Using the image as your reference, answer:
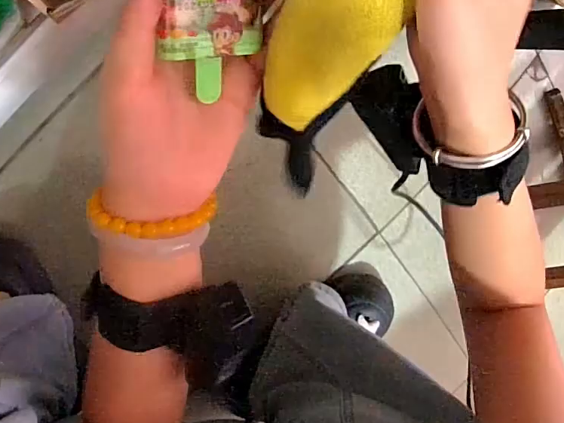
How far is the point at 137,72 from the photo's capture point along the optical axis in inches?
6.77

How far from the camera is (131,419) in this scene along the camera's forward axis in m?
0.276

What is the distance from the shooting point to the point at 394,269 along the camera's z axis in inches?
25.93

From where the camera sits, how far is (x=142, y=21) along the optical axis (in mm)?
163

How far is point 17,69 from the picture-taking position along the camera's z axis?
321mm

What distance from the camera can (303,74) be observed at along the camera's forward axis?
196 mm

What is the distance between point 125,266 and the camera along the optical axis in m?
0.238
